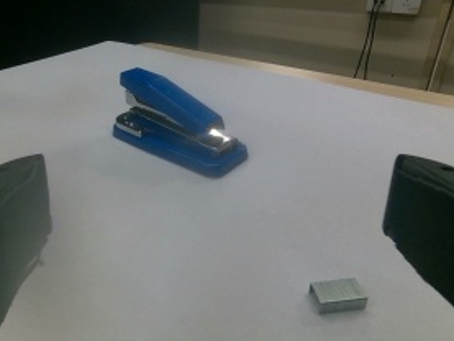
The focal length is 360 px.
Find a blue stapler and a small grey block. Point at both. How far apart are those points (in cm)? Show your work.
Blue stapler: pixel (169, 125), depth ≈ 31.4 cm
Small grey block: pixel (338, 294), depth ≈ 17.6 cm
Difference in the image plane ≈ 12.7 cm
Depth difference = 31.4 - 17.6 = 13.8 cm
Straight-line distance = sqrt(difference in the image plane^2 + depth difference^2) = sqrt(12.7^2 + 13.8^2) = 18.8 cm
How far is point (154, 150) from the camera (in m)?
0.313
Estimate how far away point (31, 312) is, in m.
0.182
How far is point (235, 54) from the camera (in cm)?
174.6
